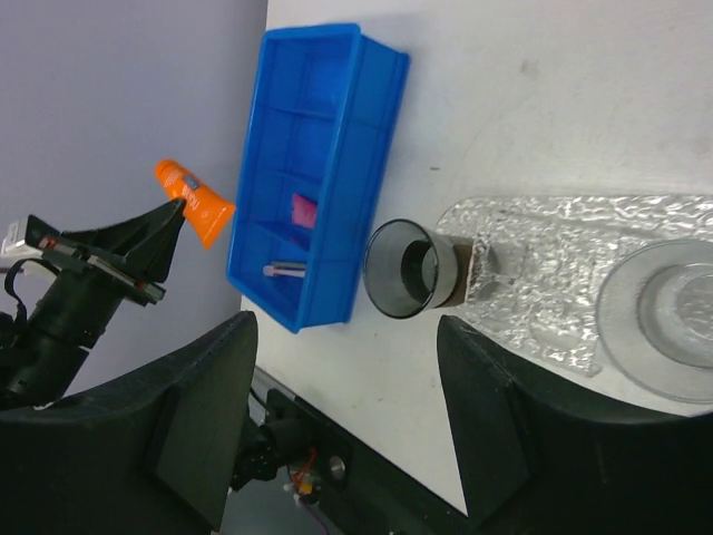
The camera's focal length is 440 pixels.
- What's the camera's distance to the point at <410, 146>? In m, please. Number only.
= 0.497
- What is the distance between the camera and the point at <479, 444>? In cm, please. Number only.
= 10.0
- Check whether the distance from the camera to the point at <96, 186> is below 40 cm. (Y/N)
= N
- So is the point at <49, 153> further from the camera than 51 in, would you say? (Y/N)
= N
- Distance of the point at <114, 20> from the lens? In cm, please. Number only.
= 63.6
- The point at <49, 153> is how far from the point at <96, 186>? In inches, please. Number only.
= 2.9
